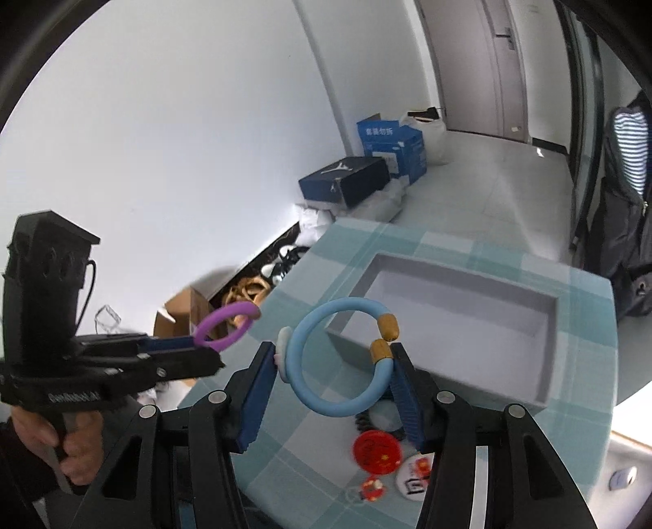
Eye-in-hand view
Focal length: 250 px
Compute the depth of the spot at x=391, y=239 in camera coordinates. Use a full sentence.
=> The image puts the spot at x=391, y=239 at a depth of 34.1 centimeters.
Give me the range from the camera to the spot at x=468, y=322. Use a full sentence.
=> The spot at x=468, y=322 has a depth from the camera of 22.2 centimeters.
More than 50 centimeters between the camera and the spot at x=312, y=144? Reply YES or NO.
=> YES
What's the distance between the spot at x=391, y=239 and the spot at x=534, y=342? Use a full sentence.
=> The estimated distance from the spot at x=534, y=342 to the spot at x=391, y=239 is 23.0 centimeters.
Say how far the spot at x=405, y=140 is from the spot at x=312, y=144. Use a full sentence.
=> In the real scene, the spot at x=405, y=140 and the spot at x=312, y=144 are separated by 47.4 centimeters, point to point.
